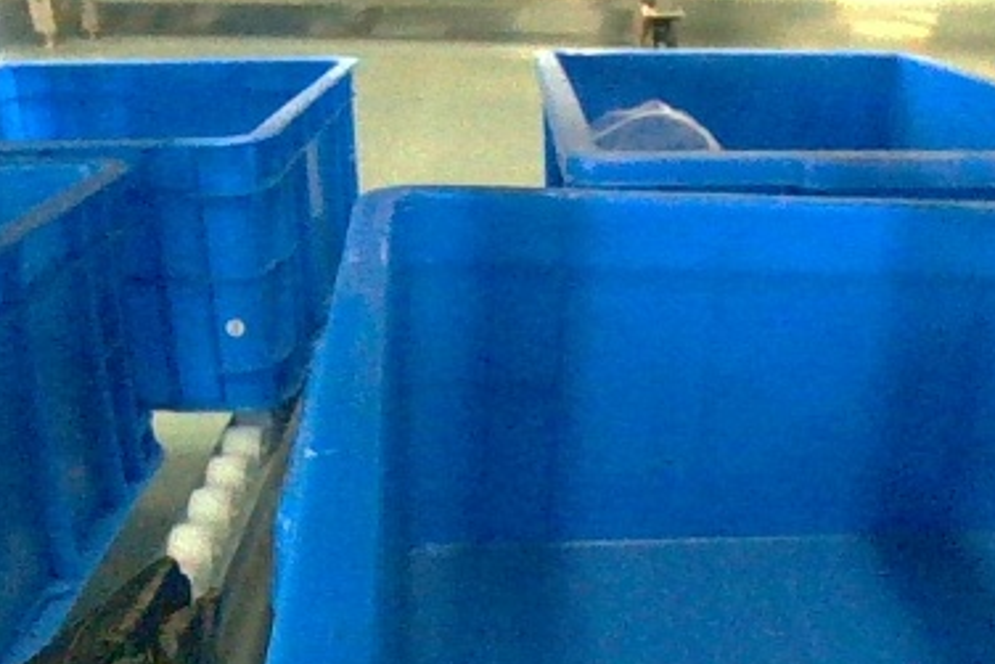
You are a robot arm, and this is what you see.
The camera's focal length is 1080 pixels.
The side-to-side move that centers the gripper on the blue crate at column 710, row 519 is 6.0 centimeters right.
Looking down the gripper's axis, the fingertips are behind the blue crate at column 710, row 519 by 30.5 centimeters.
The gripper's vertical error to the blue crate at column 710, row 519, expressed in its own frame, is 23.5 centimeters down.
